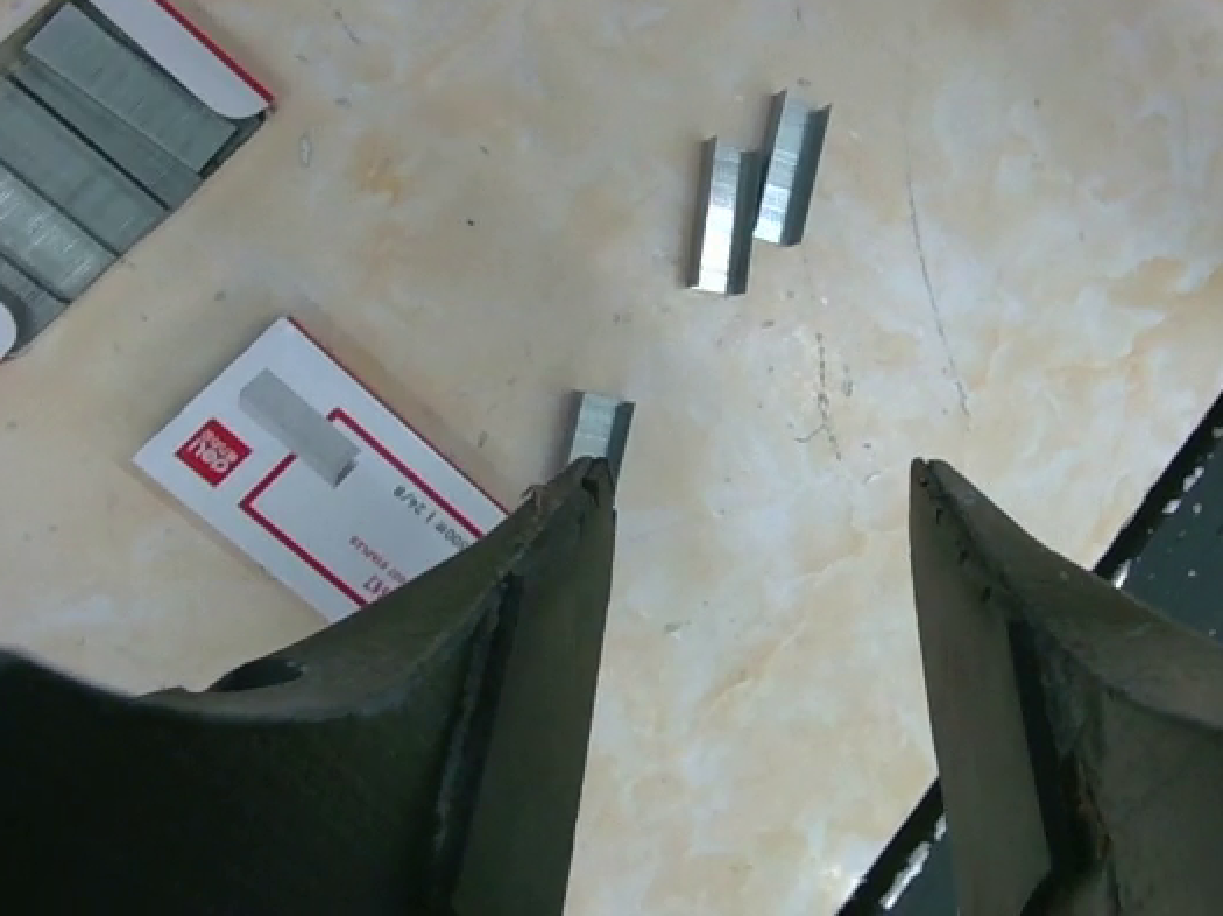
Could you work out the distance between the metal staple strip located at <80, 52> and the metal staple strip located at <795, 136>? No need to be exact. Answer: approx. 152 millimeters
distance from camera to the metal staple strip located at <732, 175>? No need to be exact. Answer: approx. 244 millimeters
